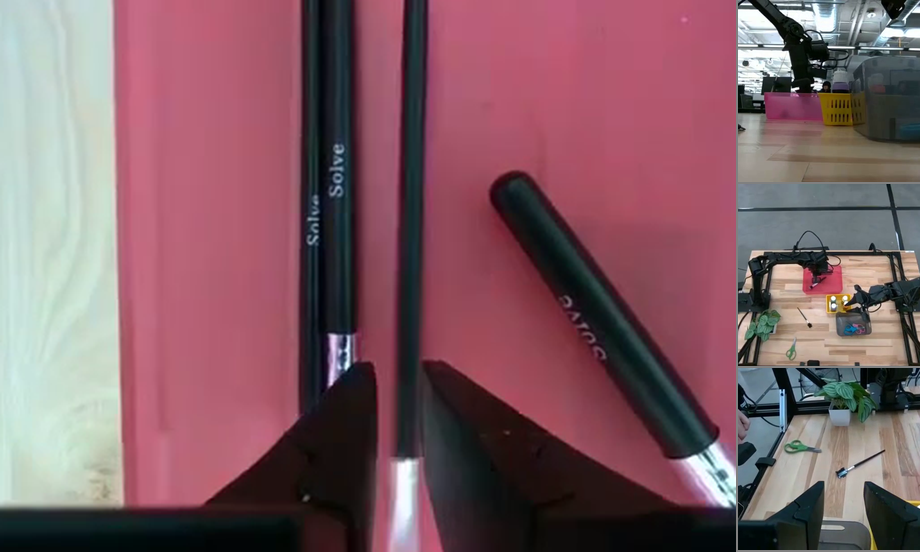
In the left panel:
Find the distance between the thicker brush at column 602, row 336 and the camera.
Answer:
About 120 millimetres from the camera.
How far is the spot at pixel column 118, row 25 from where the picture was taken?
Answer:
Depth: 136 millimetres.
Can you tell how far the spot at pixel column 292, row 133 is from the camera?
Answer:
The camera is 131 millimetres from the spot at pixel column 292, row 133.
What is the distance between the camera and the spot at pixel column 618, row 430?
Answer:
I'd estimate 131 millimetres.
